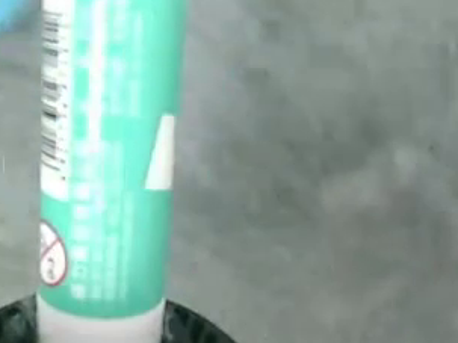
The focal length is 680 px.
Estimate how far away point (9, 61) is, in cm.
19.2
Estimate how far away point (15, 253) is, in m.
0.203
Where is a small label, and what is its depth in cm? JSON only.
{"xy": [114, 30], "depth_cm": 9.8}
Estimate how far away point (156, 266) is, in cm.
11.5
